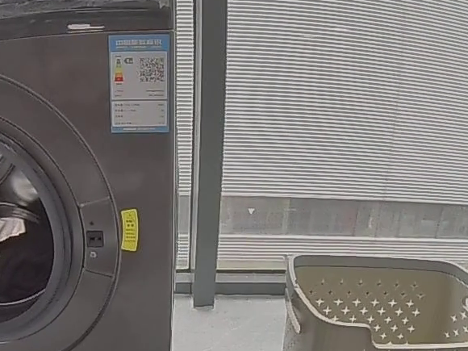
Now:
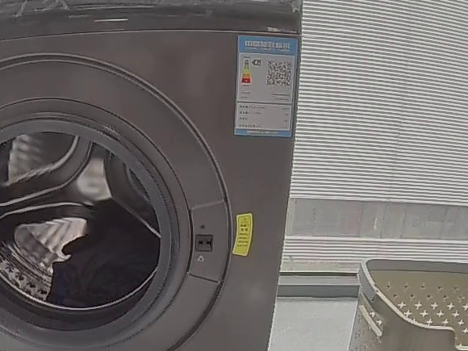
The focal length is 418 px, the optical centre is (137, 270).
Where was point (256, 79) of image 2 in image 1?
[129, 77]
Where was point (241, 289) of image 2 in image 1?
[135, 283]
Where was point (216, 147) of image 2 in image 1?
[96, 145]
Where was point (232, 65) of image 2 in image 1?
[105, 65]
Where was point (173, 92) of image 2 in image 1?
[51, 95]
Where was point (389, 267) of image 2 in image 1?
[322, 263]
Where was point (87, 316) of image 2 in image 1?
[2, 311]
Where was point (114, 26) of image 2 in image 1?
out of view
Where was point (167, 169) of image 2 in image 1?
[54, 169]
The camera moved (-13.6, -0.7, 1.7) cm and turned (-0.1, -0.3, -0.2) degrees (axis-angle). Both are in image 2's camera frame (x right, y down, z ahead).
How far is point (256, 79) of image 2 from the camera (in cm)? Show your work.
In image 1: (129, 77)
Lens distortion: too large to triangulate
Depth by eye ≈ 42.5 cm
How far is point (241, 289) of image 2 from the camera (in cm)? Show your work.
In image 1: (135, 283)
Lens distortion: small
With the camera's turn undone = (135, 283) rotated by (0.1, 0.3, 0.2) degrees = (137, 282)
Parallax in x = 137 - 241 = -104 px
Pixels from centre = 137 - 137 = 0 px
Depth = (focal length * move right - pixels from centre * move ahead) / parallax = (418 * (-13.6) - 0 * 1.7) / (-104) = (-5684.8 - 0) / (-104) = -5684.8 / (-104) = 54.7 cm
